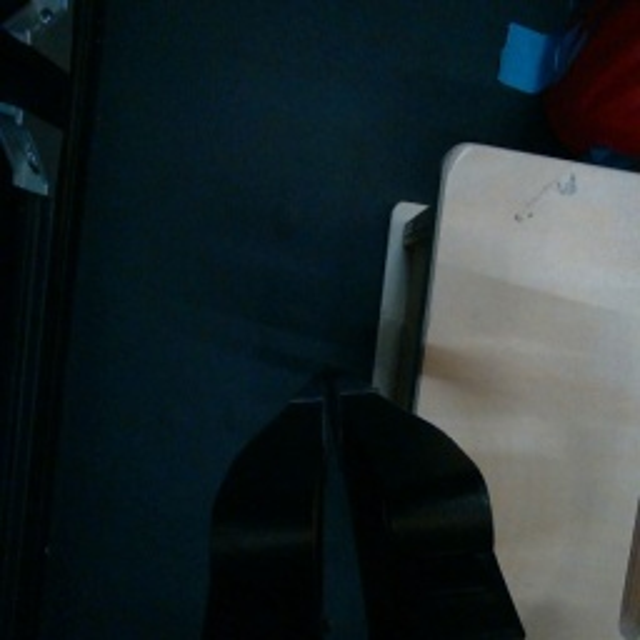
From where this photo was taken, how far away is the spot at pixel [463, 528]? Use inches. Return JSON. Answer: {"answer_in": 2.8}
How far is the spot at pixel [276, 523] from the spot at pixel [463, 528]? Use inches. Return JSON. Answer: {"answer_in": 1.3}
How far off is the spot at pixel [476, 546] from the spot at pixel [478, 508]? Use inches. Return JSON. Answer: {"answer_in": 0.2}
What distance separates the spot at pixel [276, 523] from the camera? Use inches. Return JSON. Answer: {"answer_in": 2.8}
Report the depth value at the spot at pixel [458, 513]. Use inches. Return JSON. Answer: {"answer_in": 2.8}
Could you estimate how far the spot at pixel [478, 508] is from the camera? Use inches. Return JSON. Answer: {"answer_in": 2.8}
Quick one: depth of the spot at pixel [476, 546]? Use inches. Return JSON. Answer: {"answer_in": 2.8}
